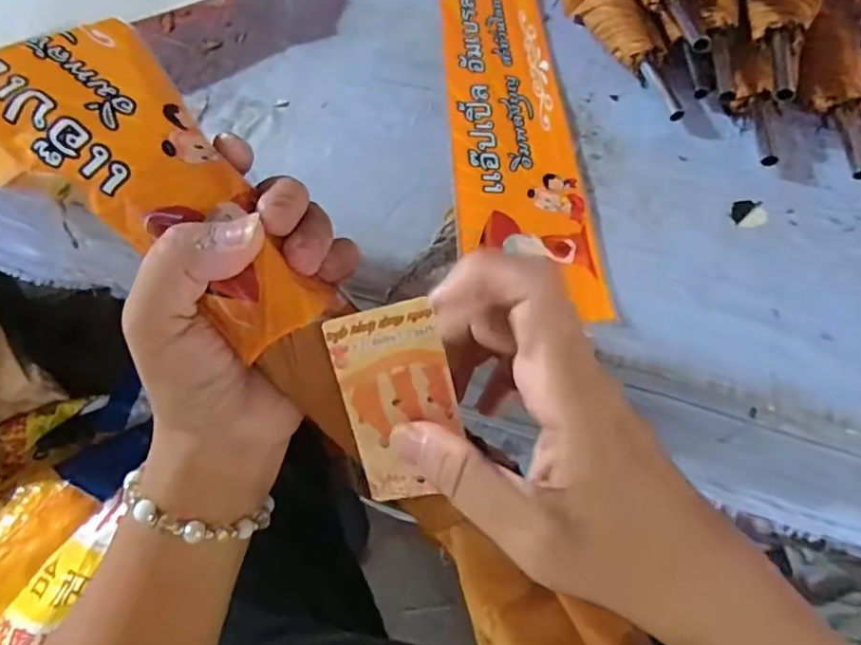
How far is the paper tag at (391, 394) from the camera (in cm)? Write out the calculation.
Endpoints: (373, 308), (428, 496)
Actual size: about 7.2 cm
Apparent size = sqrt((428 - 373)^2 + (496 - 308)^2) = 196 px
Focal length: about 570 px
Distance from the camera = focal length * actual size / apparent size = 570 * 7.2 / 196 = 20.9 cm
